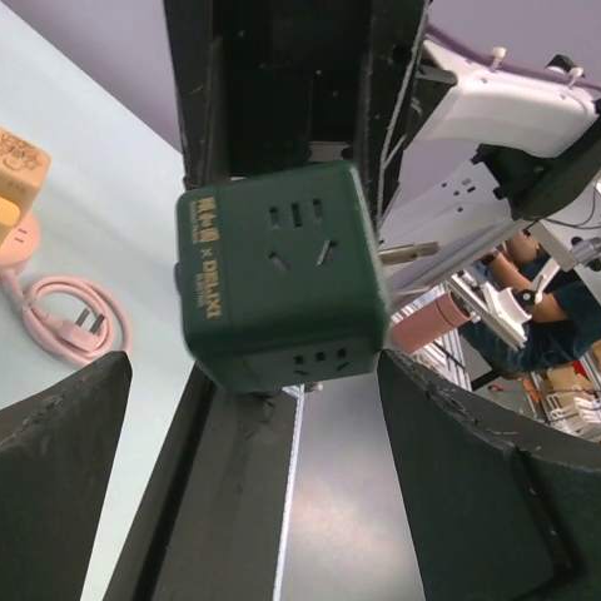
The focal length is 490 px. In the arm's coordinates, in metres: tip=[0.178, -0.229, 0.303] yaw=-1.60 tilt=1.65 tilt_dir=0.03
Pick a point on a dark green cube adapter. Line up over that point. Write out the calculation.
Dark green cube adapter: pixel (284, 301)
Spot straight below the gripper: (250, 358)
Error right in the picture ~ -0.011 m, after correcting for the viewing angle (in raw pixels, the point is right of the landing spot)
Error up in the picture ~ -0.003 m
Picture right, in the arm's axes = (cos(yaw), sin(yaw)) = (cos(-1.60), sin(-1.60)) = (-0.029, -1.000)
Picture up, in the arm's axes = (-sin(yaw), cos(yaw)) = (1.000, -0.029)
Move = error right * picture right + error up * picture up = -0.011 * (-0.029, -1.000) + (-0.003) * (1.000, -0.029) = (-0.003, 0.011) m
Goal = tip + move = (0.178, -0.229) + (-0.003, 0.011) = (0.175, -0.218) m
Length of the move = sqrt((-0.003)**2 + 0.011**2) = 0.011 m
Already lined up (within 0.02 m)? 0.011 < 0.02, so yes
